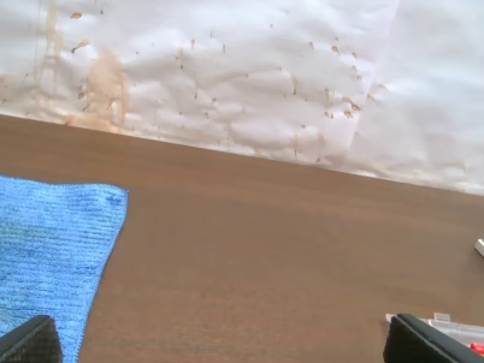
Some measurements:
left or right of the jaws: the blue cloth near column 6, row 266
Left
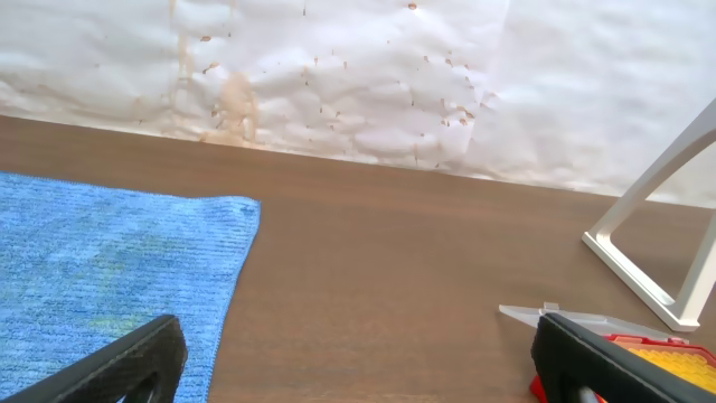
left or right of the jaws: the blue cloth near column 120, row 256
Left
